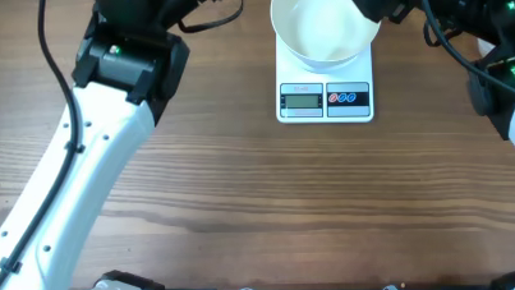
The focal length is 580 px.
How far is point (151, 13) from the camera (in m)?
0.487
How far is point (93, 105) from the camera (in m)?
0.472
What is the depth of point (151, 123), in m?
0.510
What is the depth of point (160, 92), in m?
0.506
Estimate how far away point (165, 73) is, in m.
0.503
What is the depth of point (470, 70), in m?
0.578
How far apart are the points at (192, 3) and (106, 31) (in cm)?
8.0
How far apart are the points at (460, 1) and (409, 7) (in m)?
0.048
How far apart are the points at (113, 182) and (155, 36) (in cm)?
12.9
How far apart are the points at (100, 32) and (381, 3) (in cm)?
28.0
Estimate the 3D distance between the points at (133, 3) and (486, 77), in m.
0.326
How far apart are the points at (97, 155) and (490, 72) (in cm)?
36.0
